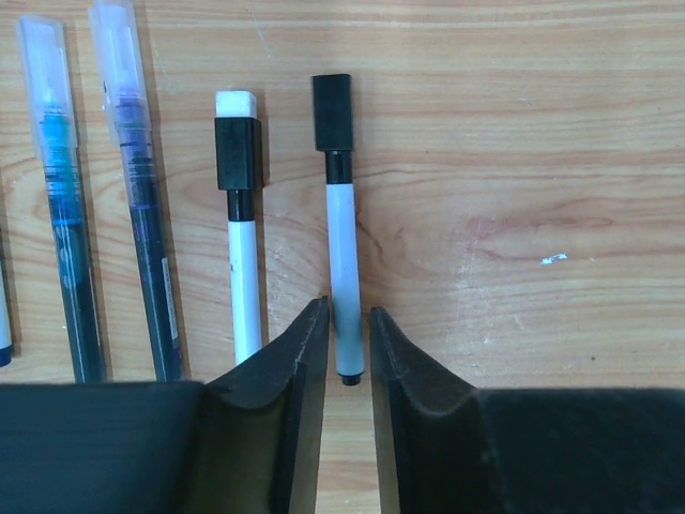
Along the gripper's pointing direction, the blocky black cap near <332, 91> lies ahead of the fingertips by 1.7 inches.
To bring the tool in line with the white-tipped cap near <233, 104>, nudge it left.
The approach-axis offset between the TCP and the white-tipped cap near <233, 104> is 1.6 inches.
